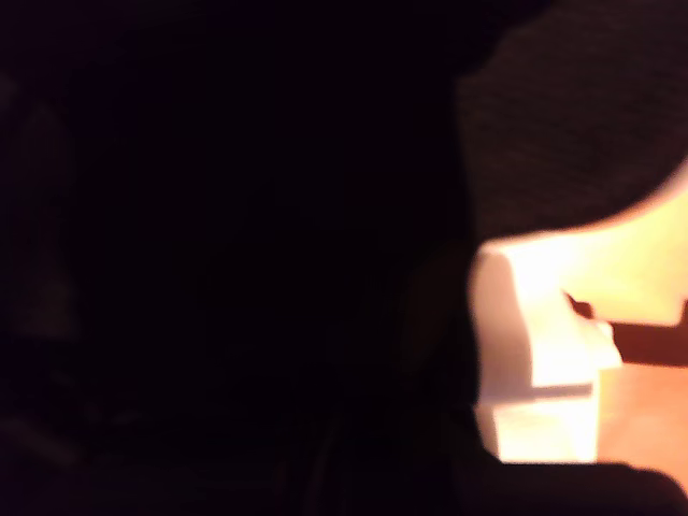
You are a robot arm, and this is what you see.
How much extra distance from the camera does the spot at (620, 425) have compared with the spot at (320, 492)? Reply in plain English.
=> Something like 4.8 centimetres.
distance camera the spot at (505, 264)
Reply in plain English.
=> Around 11.6 centimetres.
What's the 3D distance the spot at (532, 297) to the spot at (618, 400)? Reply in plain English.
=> Close to 3.8 centimetres.
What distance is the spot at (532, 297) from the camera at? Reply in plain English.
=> It's roughly 11.7 centimetres from the lens.
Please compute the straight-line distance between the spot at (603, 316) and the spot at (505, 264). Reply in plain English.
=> About 2.8 centimetres.
